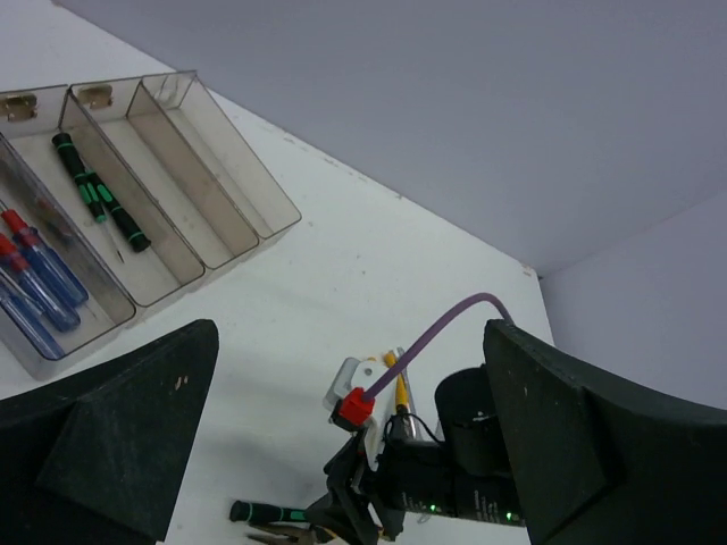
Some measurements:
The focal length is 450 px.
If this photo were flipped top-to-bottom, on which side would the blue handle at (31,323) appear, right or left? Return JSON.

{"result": "left"}

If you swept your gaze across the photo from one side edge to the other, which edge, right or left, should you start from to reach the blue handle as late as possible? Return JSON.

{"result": "right"}

